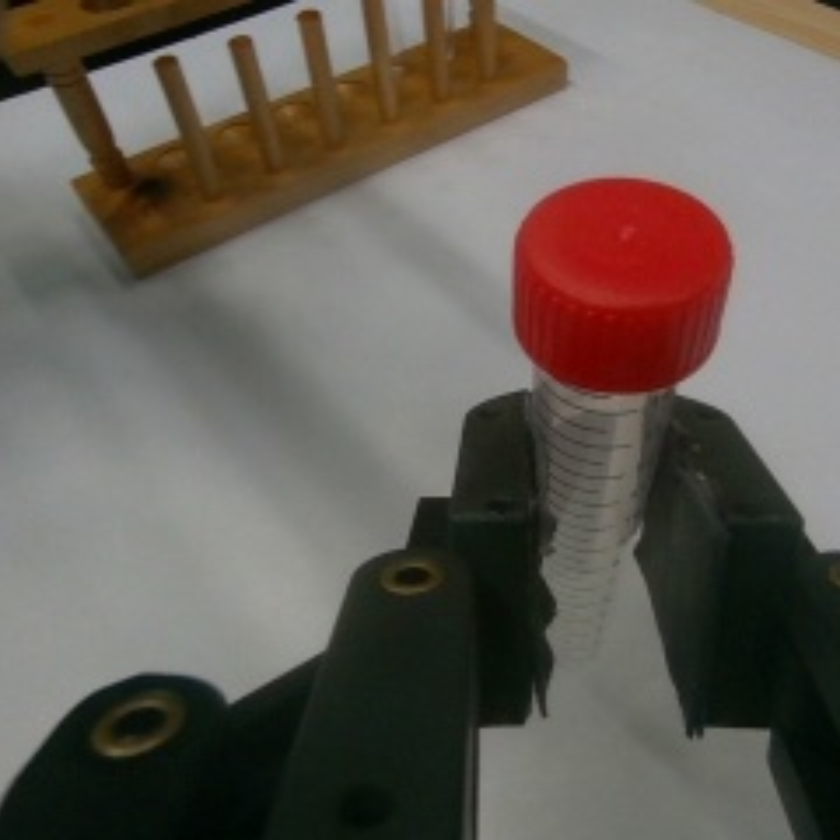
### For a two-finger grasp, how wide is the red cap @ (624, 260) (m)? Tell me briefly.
Measured across, the red cap @ (624, 260) comes to 0.018 metres.

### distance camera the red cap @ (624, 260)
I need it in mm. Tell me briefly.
From where the picture was taken, the red cap @ (624, 260) is about 65 millimetres away.

